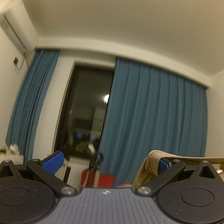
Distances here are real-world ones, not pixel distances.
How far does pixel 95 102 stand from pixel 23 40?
138.6 centimetres

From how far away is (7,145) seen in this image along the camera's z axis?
134.5 centimetres

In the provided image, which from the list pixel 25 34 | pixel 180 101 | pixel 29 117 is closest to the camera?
pixel 25 34

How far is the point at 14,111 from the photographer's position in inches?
58.98

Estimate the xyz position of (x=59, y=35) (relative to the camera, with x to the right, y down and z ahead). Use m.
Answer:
(-0.787, -1.195, 1.645)

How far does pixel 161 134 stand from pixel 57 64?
6.179ft

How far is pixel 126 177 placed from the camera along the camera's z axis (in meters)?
1.545

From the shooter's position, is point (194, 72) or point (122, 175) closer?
point (122, 175)

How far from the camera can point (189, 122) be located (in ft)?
5.850

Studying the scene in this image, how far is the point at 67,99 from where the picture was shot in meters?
1.862

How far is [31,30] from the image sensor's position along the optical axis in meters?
1.263

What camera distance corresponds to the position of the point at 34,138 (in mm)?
1530

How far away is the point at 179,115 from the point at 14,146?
2.345m

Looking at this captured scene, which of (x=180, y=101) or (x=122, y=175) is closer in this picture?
(x=122, y=175)

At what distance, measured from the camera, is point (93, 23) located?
145.0 centimetres

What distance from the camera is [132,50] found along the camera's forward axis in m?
1.770

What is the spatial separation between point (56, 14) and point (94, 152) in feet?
5.788

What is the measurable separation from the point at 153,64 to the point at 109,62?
2.244 ft

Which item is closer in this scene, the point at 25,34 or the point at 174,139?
the point at 25,34

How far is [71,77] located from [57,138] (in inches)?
37.19

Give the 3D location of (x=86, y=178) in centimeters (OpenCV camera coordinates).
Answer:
(-24.8, 65.5, 116.1)

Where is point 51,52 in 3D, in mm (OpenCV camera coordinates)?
(-944, -953, 1770)

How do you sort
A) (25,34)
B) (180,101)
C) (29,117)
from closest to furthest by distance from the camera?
1. (25,34)
2. (29,117)
3. (180,101)
